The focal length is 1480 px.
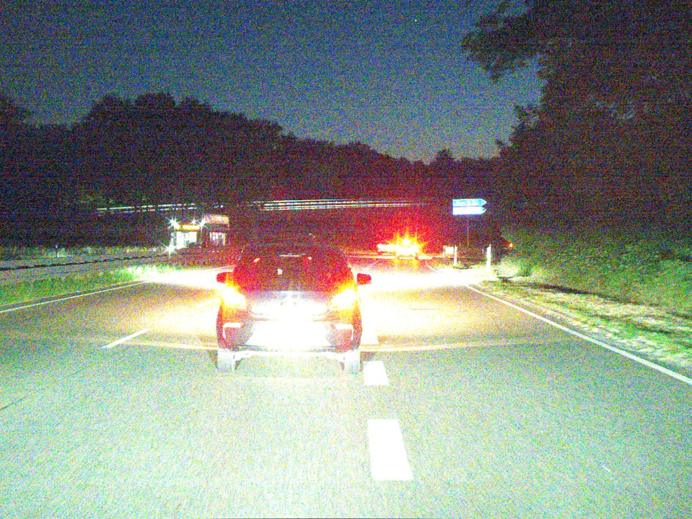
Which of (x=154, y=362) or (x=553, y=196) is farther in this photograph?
(x=553, y=196)

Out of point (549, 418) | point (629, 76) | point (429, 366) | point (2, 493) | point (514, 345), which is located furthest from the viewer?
point (629, 76)

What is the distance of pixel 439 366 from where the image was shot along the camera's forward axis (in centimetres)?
1813

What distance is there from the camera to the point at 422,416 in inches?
511

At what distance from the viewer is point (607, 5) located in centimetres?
3254

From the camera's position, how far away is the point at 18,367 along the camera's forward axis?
17.2 meters

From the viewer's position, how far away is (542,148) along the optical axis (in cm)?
6050

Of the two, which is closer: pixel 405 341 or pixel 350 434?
pixel 350 434

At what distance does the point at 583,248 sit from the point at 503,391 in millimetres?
35519

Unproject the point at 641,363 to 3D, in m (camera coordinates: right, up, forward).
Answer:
(3.65, -1.28, 18.43)

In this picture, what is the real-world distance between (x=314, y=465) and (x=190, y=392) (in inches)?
192

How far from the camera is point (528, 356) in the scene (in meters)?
19.5

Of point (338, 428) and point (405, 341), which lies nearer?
point (338, 428)

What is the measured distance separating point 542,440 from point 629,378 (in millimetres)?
5263

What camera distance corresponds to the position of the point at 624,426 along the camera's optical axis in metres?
12.3

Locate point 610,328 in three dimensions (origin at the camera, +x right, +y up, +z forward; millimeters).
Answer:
(4322, -1114, 24332)

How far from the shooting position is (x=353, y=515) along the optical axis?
833 centimetres

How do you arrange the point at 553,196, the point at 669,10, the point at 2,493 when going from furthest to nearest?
the point at 553,196 > the point at 669,10 > the point at 2,493

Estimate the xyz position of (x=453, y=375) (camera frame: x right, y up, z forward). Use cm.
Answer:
(121, -131, 1684)

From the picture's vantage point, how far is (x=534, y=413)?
13.3m

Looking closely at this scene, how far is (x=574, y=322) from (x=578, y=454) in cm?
1686

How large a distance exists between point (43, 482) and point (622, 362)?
10771 millimetres

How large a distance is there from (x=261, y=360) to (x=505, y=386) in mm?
2605
